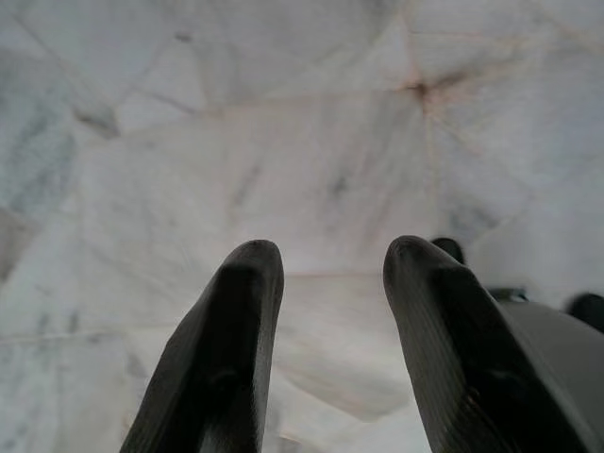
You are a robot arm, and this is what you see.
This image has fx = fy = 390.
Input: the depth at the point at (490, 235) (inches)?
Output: Approx. 25.1 inches
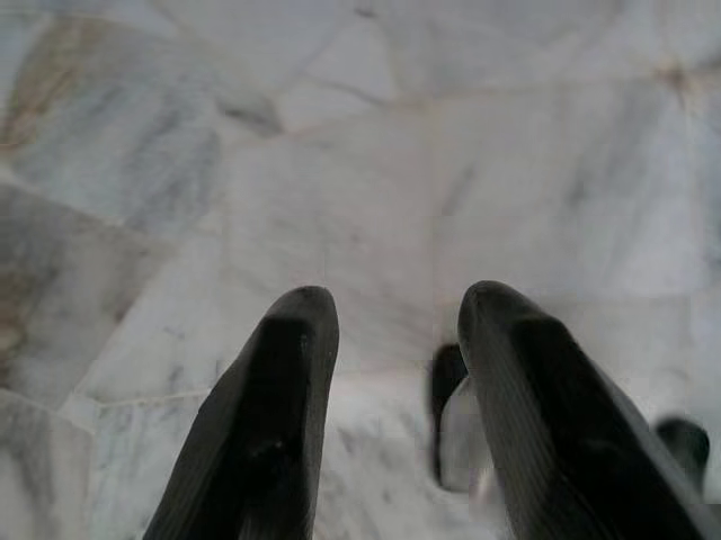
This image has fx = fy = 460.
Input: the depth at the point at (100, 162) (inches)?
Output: Approx. 32.1 inches
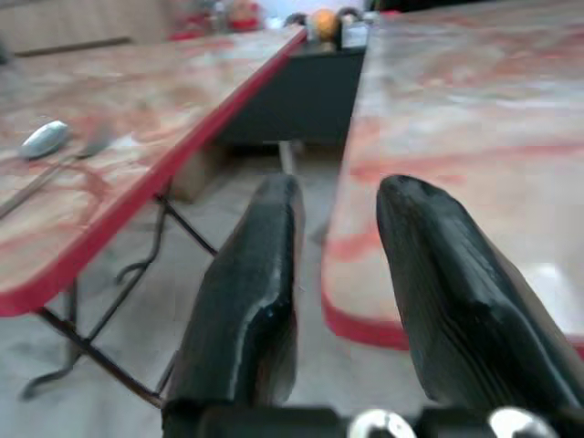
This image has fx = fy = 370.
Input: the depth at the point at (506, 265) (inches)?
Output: Approx. 2.5 inches
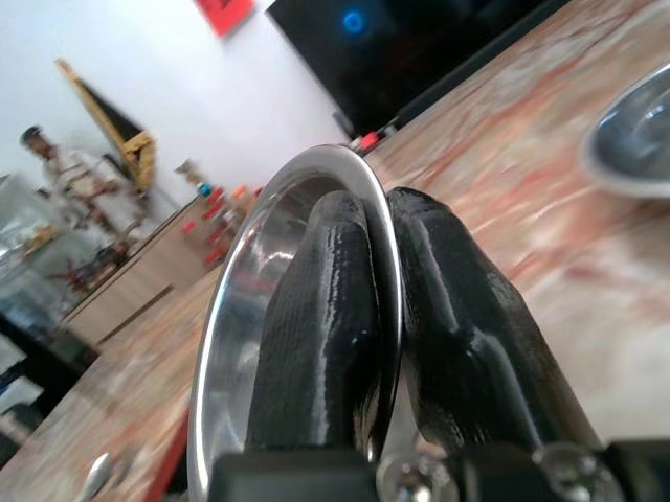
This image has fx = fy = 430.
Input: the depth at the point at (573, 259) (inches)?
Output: Approx. 10.5 inches
